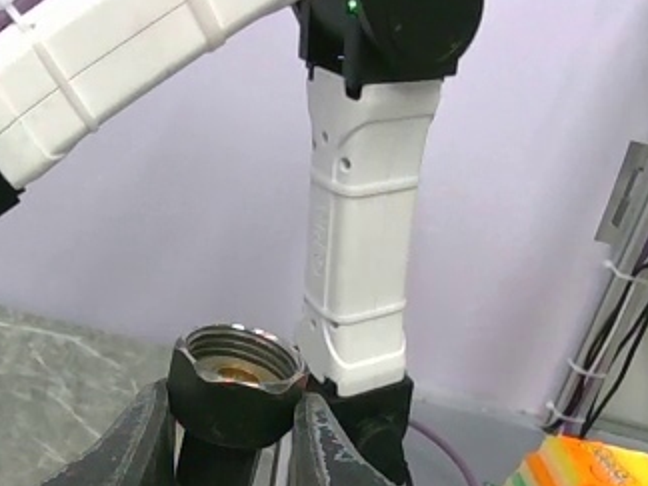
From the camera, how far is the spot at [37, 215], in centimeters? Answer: about 80.4 cm
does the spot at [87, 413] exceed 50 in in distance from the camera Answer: nope
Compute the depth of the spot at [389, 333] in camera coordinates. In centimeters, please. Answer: about 48.6 cm
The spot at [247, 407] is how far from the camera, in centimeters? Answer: about 13.1 cm
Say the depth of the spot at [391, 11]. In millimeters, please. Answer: about 378 mm
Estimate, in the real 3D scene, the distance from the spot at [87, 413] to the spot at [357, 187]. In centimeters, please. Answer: about 35.1 cm
